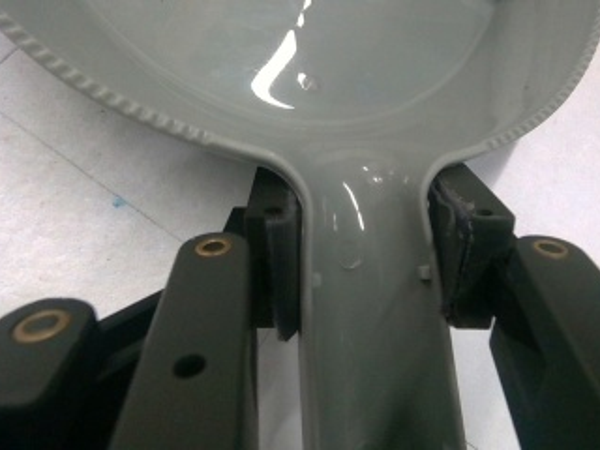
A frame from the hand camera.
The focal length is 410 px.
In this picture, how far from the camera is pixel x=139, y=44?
10.1 cm
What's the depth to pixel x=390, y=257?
8.4 cm
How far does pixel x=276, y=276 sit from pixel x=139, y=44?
6.8 cm
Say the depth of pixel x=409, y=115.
10.8 cm
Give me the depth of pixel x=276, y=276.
7.8 cm
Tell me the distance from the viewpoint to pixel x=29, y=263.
9.9 cm
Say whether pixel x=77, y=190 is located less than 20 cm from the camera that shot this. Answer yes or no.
yes
